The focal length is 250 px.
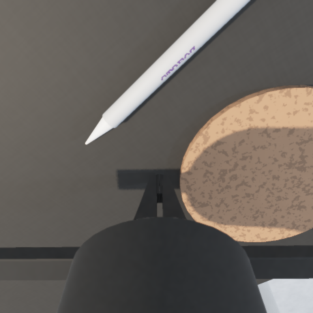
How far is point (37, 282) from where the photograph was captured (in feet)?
0.649

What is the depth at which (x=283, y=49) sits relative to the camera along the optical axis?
0.357 feet

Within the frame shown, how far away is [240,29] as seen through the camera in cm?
10.5

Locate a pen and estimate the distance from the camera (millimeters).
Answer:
(168,63), 104 millimeters

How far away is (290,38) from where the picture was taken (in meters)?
0.107

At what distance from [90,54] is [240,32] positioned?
6.4cm

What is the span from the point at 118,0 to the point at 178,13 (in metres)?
0.024

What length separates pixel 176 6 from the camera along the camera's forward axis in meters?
0.100

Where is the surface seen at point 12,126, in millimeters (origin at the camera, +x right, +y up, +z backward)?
(-72, 15, -127)

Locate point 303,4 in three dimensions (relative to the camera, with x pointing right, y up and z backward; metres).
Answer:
(0.058, 0.060, -0.100)

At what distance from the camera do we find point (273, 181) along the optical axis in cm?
14.1

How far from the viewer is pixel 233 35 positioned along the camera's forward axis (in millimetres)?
106

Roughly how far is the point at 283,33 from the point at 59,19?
9.2 centimetres

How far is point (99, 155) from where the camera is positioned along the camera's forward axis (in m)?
0.137

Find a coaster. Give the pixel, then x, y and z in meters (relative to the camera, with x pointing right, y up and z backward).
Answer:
(275, 163), at (0.063, -0.004, -0.135)

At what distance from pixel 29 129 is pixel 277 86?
12.2cm
